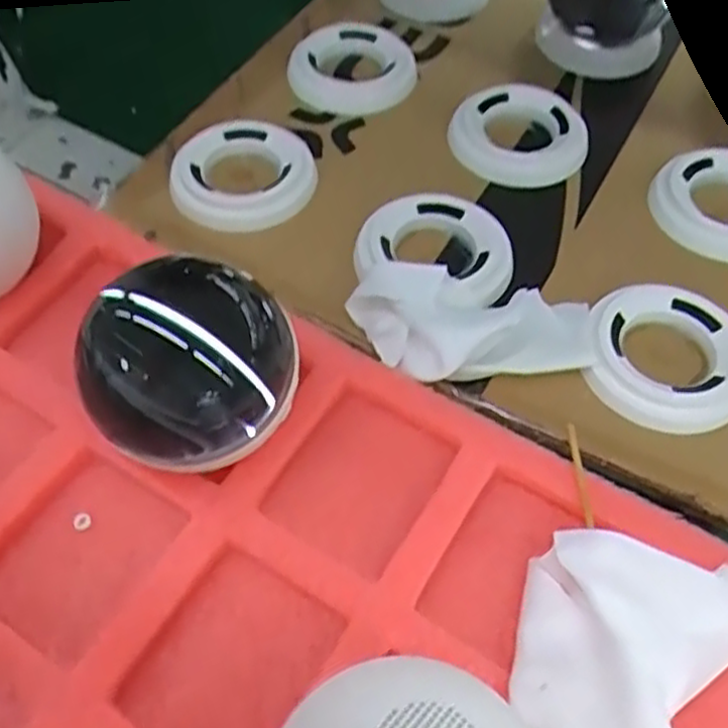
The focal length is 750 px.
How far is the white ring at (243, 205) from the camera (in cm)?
37.6
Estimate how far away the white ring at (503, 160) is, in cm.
39.6
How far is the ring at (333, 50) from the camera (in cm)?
42.4
